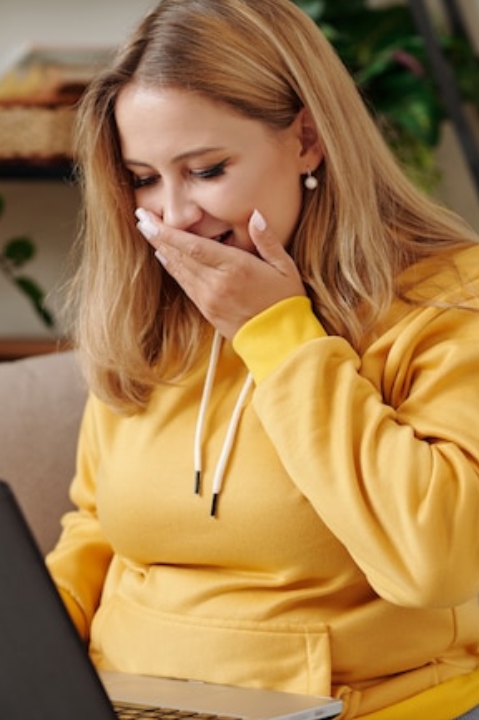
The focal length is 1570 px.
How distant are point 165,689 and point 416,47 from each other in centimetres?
172

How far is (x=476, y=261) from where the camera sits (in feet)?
4.96

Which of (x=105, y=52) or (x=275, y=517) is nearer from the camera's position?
(x=275, y=517)

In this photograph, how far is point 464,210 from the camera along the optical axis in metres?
3.07

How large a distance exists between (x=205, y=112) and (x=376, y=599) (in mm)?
488

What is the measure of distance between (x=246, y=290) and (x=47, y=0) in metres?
1.91

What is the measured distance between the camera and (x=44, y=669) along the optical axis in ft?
3.75

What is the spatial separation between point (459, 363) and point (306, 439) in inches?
6.0

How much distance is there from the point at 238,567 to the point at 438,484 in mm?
256

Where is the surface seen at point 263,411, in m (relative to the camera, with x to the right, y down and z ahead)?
(0.02, 0.05, 1.40)

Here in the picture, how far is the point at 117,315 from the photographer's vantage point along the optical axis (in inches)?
66.0

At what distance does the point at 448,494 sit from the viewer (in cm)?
132

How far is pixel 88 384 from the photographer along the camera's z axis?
168 centimetres

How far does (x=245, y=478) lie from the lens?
147 centimetres

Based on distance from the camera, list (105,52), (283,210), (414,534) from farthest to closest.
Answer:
(105,52), (283,210), (414,534)

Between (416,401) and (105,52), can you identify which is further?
(105,52)

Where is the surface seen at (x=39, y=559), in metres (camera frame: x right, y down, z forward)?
(-0.14, 0.14, 1.09)

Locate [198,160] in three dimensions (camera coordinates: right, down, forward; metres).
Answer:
(-0.04, -0.19, 1.51)

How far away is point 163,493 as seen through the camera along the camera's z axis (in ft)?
4.98

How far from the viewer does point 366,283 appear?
151 centimetres

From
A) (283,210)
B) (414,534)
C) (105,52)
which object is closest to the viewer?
(414,534)

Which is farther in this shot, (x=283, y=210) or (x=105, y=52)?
(x=105, y=52)

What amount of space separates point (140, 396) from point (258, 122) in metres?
0.31
